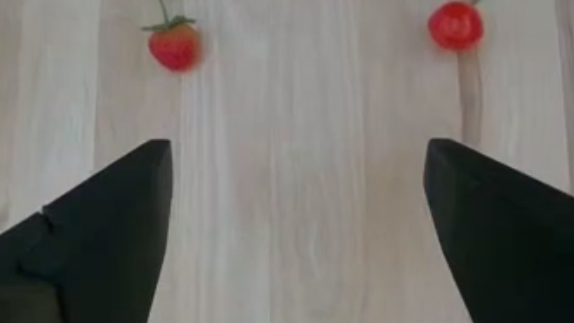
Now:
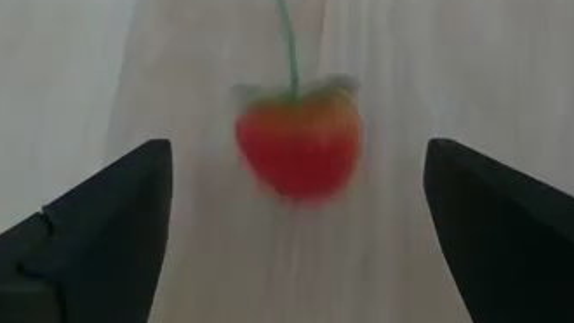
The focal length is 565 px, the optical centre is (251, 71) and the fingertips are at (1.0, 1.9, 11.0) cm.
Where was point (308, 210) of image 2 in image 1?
[184, 77]
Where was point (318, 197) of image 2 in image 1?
[185, 70]
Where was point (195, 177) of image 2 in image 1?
[135, 72]
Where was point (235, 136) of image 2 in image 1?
[145, 49]
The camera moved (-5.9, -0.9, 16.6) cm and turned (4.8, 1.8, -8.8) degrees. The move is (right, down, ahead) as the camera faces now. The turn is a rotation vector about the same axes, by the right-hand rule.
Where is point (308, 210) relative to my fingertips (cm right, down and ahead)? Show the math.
In image 1: (184, 77)
Lens distortion: small
Without the rotation = (184, 77) rotated by (-4.8, -1.8, 8.8) degrees = (162, 113)
Parallax in x = 162 - 308 = -146 px
Pixels from centre = 162 - 251 = -89 px
Depth = (focal length * move right - pixels from centre * move ahead) / parallax = (565 * (-5.9) - (-89) * 16.6) / (-146) = (-3333.5 - (-1477.4)) / (-146) = -1856.1 / (-146) = 12.7 cm
Right of the camera = (x - centre x) * depth / focal length = (308 - 251) * 12.7 / 565 = 1.3 cm
Down from the camera = (y - centre y) * depth / focal length = (210 - 71) * 12.7 / 565 = 3.1 cm
Offset = (right, down, depth) - fingertips = (1.3, 3.1, 12.7) - (1.0, 1.9, 11.0) = (0.3, 1.2, 1.7) cm
Between the fingers? maybe
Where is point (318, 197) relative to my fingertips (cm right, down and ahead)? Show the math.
In image 1: (185, 70)
Lens distortion: small
Without the rotation = (185, 70) rotated by (-4.8, -1.8, 8.8) degrees = (164, 106)
Parallax in x = 164 - 318 = -154 px
Pixels from centre = 164 - 251 = -87 px
Depth = (focal length * move right - pixels from centre * move ahead) / parallax = (565 * (-5.9) - (-87) * 16.6) / (-154) = (-3333.5 - (-1444.2)) / (-154) = -1889.3 / (-154) = 12.3 cm
Right of the camera = (x - centre x) * depth / focal length = (318 - 251) * 12.3 / 565 = 1.5 cm
Down from the camera = (y - centre y) * depth / focal length = (197 - 71) * 12.3 / 565 = 2.7 cm
Offset = (right, down, depth) - fingertips = (1.5, 2.7, 12.3) - (1.0, 1.9, 11.0) = (0.5, 0.8, 1.3) cm
Between the fingers? maybe
